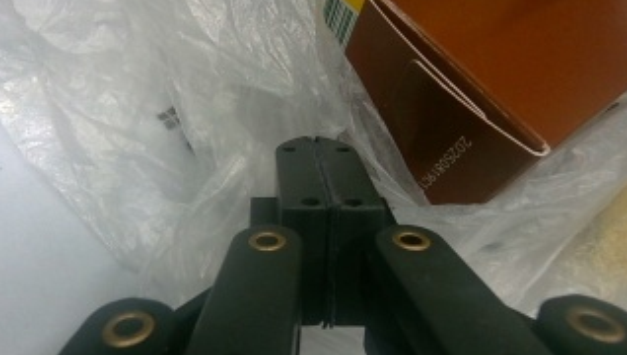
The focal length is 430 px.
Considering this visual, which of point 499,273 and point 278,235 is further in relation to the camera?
point 499,273

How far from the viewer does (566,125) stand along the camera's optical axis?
0.284 feet

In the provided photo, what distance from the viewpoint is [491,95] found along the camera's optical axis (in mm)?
86

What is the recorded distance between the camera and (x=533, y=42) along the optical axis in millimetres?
99

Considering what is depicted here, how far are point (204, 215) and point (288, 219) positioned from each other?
38 millimetres

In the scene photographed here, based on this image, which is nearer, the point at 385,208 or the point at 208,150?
the point at 385,208

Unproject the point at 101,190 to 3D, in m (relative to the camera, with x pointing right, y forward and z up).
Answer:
(-0.057, 0.111, -0.003)

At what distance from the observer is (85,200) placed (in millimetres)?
110

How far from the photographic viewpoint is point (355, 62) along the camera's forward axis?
0.334ft

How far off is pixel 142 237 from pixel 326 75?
0.061m

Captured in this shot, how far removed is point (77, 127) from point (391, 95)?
83 millimetres

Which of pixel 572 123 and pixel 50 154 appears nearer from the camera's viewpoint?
pixel 572 123

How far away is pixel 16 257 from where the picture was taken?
0.099 meters

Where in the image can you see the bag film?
(111, 79)

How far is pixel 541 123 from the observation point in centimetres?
8.5

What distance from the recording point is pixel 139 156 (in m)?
0.110

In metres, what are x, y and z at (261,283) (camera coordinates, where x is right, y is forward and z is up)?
(-0.007, 0.058, -0.014)
